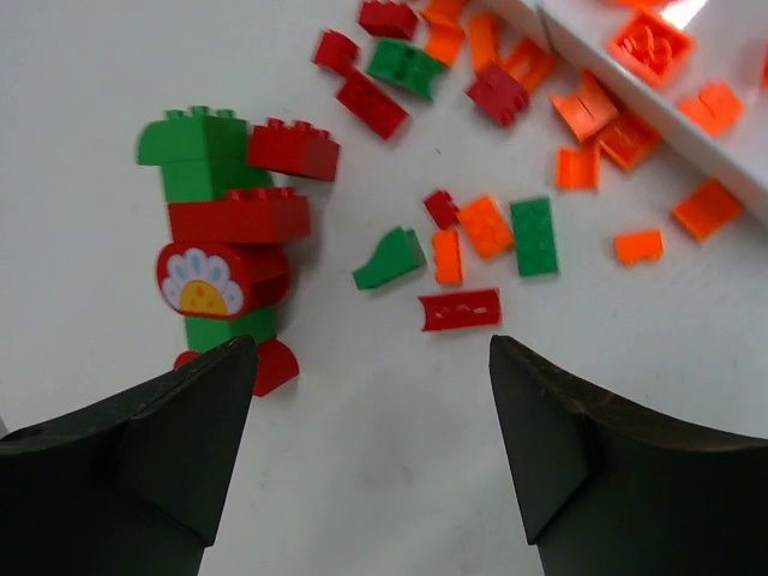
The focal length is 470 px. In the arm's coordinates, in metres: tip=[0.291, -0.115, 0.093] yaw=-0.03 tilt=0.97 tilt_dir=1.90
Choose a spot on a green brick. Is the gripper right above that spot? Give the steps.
Green brick: pixel (207, 333)
Going straight down, the gripper lands at: (439, 330)
Error right in the image ≈ -0.115 m
Error up in the image ≈ -0.003 m
Image right, in the arm's axes = (cos(yaw), sin(yaw)) = (cos(-0.03), sin(-0.03)) = (1.000, -0.030)
Image up, in the arm's axes = (-sin(yaw), cos(yaw)) = (0.030, 1.000)
Move = error right * image right + error up * image up = -0.115 * (1.000, -0.030) + (-0.003) * (0.030, 1.000) = (-0.115, 0.000) m
New position = tip + move = (0.291, -0.115) + (-0.115, 0.000) = (0.176, -0.115) m
Distance to move = sqrt((-0.115)^2 + 0.000^2) = 0.115 m
Lined up (within 0.02 m)? 0.115 >= 0.02, so no
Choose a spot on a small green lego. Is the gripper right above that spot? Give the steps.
Small green lego: pixel (399, 63)
Going straight down, the gripper lands at: (439, 330)
Error right in the image ≈ -0.013 m
Error up in the image ≈ 0.116 m
Image right, in the arm's axes = (cos(yaw), sin(yaw)) = (cos(-0.03), sin(-0.03)) = (1.000, -0.030)
Image up, in the arm's axes = (-sin(yaw), cos(yaw)) = (0.030, 1.000)
Move = error right * image right + error up * image up = -0.013 * (1.000, -0.030) + 0.116 * (0.030, 1.000) = (-0.010, 0.116) m
New position = tip + move = (0.291, -0.115) + (-0.010, 0.116) = (0.281, 0.001) m
Distance to move = sqrt((-0.010)^2 + 0.116^2) = 0.116 m
Lined up (within 0.02 m)? 0.116 >= 0.02, so no
